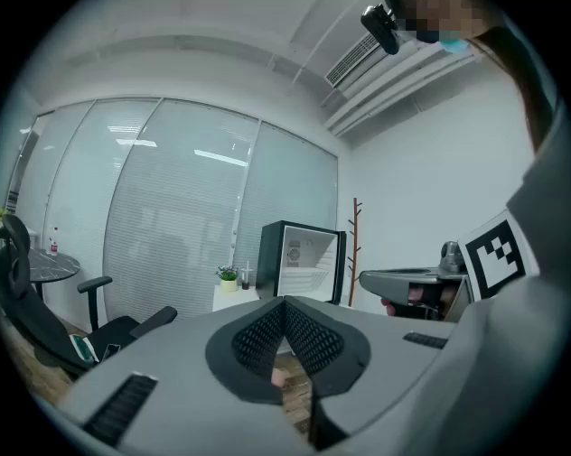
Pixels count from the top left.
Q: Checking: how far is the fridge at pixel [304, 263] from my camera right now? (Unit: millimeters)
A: 955 millimeters.
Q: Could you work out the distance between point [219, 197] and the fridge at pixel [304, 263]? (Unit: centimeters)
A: 83.3 centimeters.
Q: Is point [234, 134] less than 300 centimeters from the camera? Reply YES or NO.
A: YES.
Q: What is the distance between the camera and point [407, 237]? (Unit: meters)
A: 1.013 meters.
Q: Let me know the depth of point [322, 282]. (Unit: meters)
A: 0.870 meters.
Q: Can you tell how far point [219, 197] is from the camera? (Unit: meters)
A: 1.015 meters.
